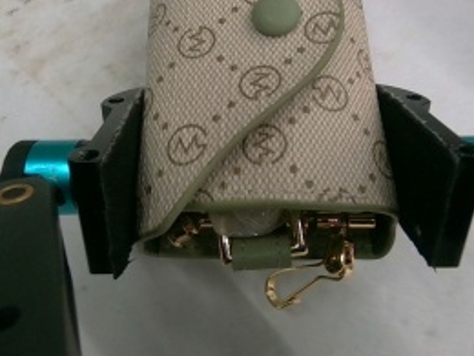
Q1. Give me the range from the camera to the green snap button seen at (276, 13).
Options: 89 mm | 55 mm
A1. 89 mm

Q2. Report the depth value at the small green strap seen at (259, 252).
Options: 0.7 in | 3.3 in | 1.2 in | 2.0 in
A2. 3.3 in

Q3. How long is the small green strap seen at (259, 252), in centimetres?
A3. 1.2 cm

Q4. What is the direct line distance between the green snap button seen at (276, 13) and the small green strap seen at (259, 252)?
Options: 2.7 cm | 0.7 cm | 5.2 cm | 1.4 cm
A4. 5.2 cm

